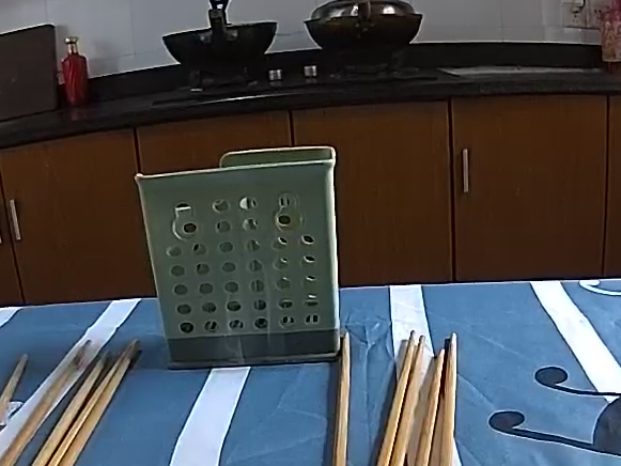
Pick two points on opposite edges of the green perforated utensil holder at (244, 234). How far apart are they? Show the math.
Real size ~ 12.9 cm
Opposite edges: (150, 263), (336, 252)
Apparent size = sqrt((336 - 150)**2 + (263 - 252)**2) = 186 px
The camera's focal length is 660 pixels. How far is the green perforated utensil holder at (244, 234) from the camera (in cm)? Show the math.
Distance = focal length * real size / apparent size = 660 * 12.9 / 186 = 45.8 cm
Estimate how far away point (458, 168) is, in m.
1.567
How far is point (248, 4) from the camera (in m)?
1.897
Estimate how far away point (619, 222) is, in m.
1.633
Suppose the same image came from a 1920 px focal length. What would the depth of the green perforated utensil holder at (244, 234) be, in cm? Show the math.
Distance = focal length * real size / apparent size = 1920 * 12.9 / 186 = 133.2 cm
